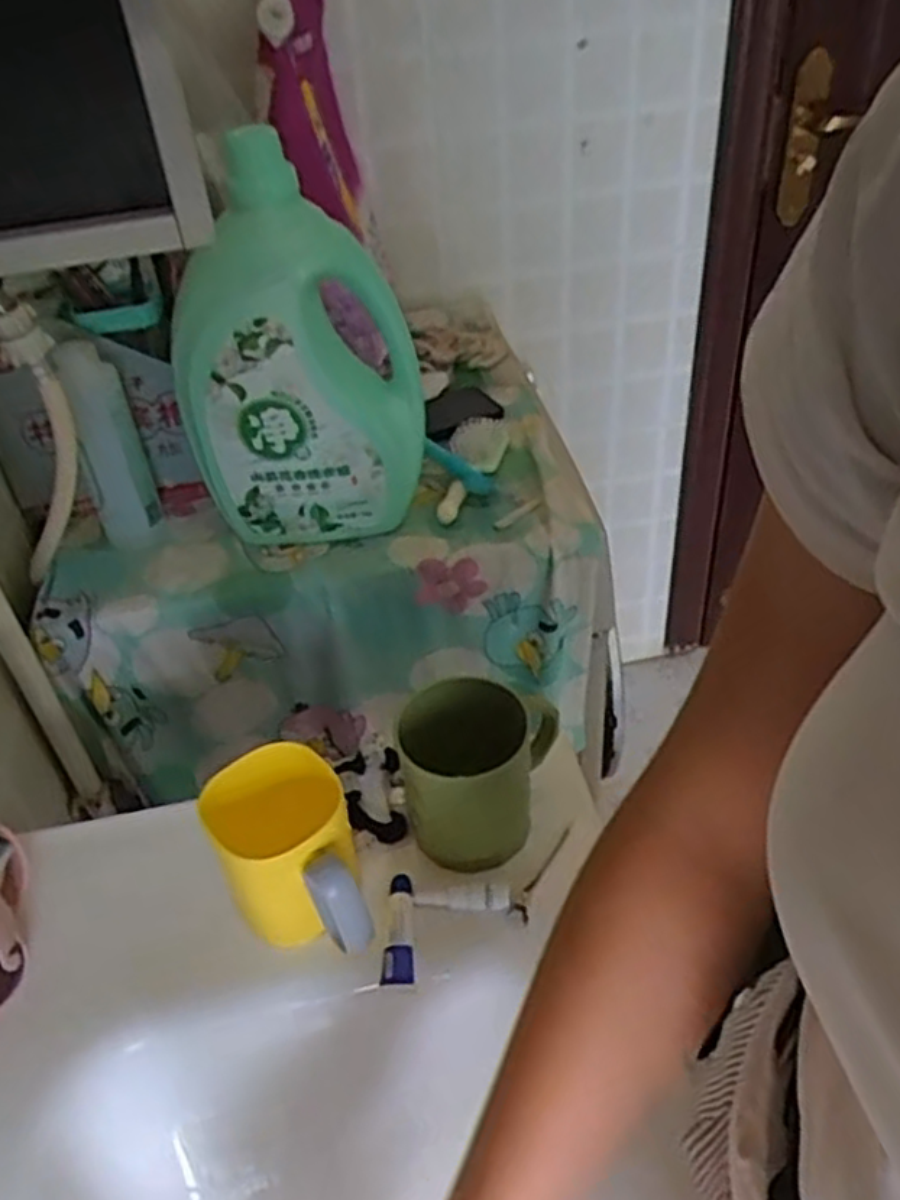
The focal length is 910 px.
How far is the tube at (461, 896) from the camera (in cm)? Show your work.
Endpoints: (411, 898), (511, 898)
Real size ≈ 6.4 cm
Size in the image = 511 − 411 = 100 px
Depth = focal length × real size ÷ size in the image = 910 × 6.4 ÷ 100 = 58.2 cm
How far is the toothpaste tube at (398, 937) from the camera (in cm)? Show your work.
Endpoints: (398, 873), (397, 986)
Real size ≈ 7.0 cm
Size in the image = √((398 − 397)² + (986 − 873)²) = 113 px
Depth = focal length × real size ÷ size in the image = 910 × 7.0 ÷ 113 = 56.4 cm
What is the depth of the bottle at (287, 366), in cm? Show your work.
Endpoints: (235, 130), (339, 543)
Real size ≈ 38.9 cm
Size in the image = √((339 − 235)² + (543 − 130)²) = 426 px
Depth = focal length × real size ÷ size in the image = 910 × 38.9 ÷ 426 = 83.1 cm
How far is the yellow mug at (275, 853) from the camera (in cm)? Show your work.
Endpoints: (262, 746), (305, 946)
Real size ≈ 12.6 cm
Size in the image = √((305 − 262)² + (946 − 746)²) = 205 px
Depth = focal length × real size ÷ size in the image = 910 × 12.6 ÷ 205 = 55.9 cm
